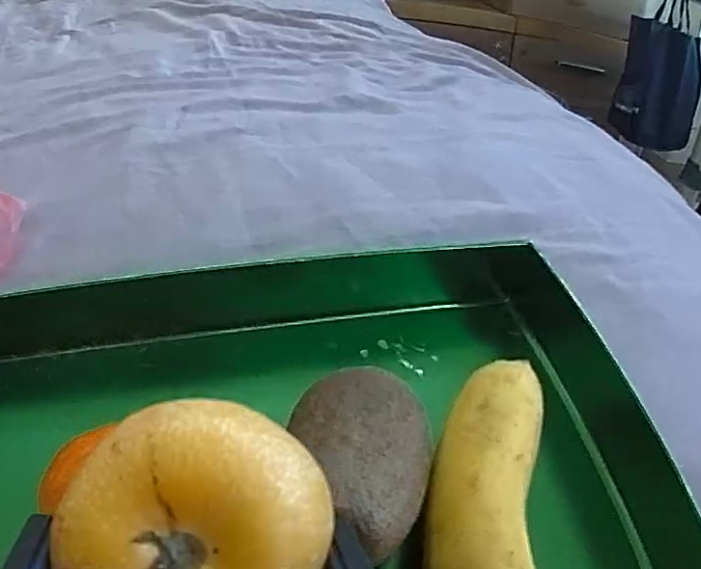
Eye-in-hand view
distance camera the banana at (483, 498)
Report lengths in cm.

15.4 cm.

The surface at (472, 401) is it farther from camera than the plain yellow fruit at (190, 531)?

Yes.

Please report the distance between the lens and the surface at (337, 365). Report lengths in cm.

22.0 cm.

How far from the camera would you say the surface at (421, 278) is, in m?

0.244 m.

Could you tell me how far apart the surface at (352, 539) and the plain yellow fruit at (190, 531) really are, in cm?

3.1 cm.

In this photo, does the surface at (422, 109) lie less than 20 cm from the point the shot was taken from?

No.

